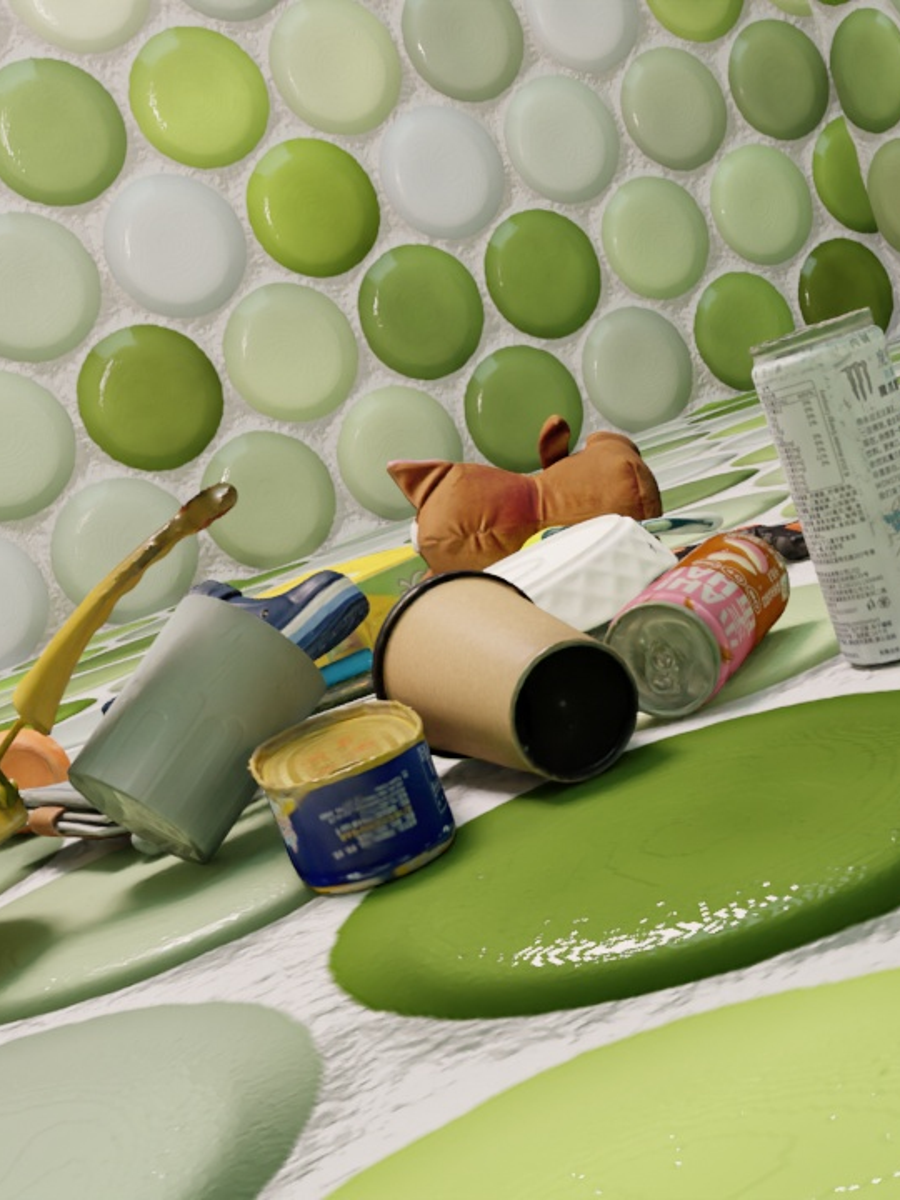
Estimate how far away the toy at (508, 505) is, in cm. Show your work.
Edge pixels: (414, 540), (652, 472)
Physical size across the line of sight ≈ 18.7 cm
Size in pixels = √((652 - 414)² + (540 - 472)²) = 248 px
Focal length ≈ 1530 px
Distance = focal length × physical size / size in pixels = 1530 × 18.7 / 248 = 115.4 cm
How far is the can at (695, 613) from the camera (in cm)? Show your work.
Edge pixels: (783, 560), (639, 706)
Physical size across the line of sight ≈ 10.0 cm
Size in pixels = √((783 - 639)² + (706 - 560)²) = 205 px
Distance = focal length × physical size / size in pixels = 1530 × 10.0 / 205 = 74.6 cm
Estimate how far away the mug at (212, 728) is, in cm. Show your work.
Edge pixels: (270, 623), (127, 830)
Physical size across the line of sight ≈ 12.3 cm
Size in pixels = √((270 - 127)² + (830 - 623)²) = 252 px
Distance = focal length × physical size / size in pixels = 1530 × 12.3 / 252 = 74.7 cm
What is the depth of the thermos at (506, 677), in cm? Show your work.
Edge pixels: (391, 610), (617, 758)
Physical size across the line of sight ≈ 12.3 cm
Size in pixels = √((617 - 391)² + (758 - 610)²) = 270 px
Distance = focal length × physical size / size in pixels = 1530 × 12.3 / 270 = 69.7 cm
